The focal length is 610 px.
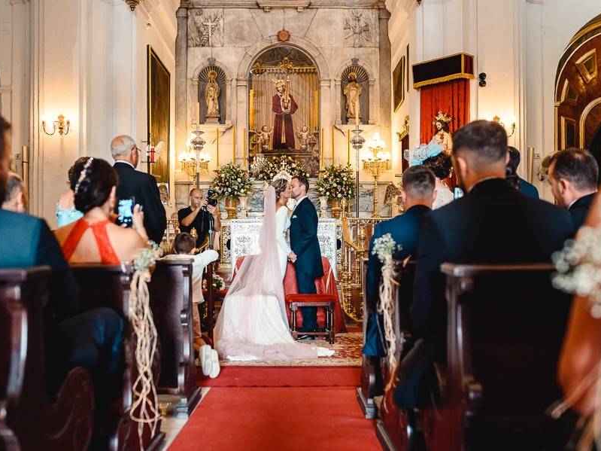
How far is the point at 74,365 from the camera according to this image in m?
2.76

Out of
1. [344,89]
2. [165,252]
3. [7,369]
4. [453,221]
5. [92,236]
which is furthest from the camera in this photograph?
[344,89]

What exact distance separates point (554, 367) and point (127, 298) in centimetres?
211

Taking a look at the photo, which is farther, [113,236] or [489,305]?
[113,236]

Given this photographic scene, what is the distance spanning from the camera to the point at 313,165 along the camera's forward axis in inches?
616

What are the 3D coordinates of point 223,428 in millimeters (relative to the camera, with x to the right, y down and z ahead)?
(-538, 1404, 4205)

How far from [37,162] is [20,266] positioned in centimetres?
742

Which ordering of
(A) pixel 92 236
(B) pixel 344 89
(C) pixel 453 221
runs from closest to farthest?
(C) pixel 453 221, (A) pixel 92 236, (B) pixel 344 89

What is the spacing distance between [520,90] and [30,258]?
350 inches

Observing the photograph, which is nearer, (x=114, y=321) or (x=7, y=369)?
(x=7, y=369)

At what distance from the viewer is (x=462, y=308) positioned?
234cm

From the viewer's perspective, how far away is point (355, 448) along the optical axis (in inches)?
151

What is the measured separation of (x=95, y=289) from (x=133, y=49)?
27.6 ft

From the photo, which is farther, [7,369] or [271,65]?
[271,65]

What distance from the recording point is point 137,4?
1069cm

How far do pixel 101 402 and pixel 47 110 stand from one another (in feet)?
23.2

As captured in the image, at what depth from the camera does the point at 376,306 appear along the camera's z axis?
4.48 metres

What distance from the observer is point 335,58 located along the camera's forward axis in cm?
1554

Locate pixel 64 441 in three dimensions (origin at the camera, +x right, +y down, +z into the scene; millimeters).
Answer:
(-989, 904, 2529)

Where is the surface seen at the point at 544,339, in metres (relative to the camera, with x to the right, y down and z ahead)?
(0.96, 0.45, 2.40)

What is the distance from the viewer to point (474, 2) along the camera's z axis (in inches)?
394

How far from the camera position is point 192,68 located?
50.5 ft

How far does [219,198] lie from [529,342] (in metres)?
10.3
